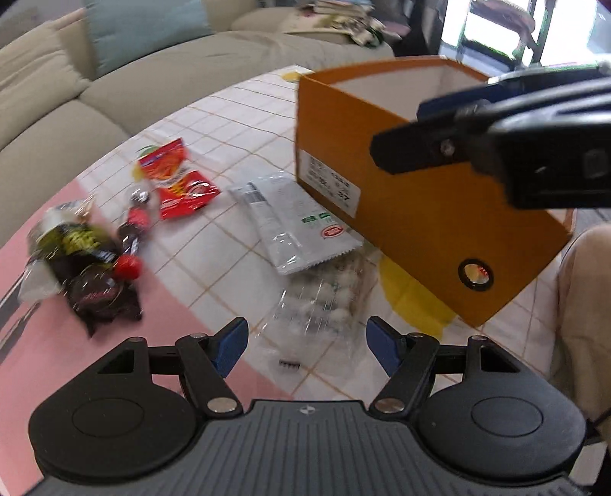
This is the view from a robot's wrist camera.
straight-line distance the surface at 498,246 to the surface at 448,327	77 mm.
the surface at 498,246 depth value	138 mm.
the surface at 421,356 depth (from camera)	83 mm.
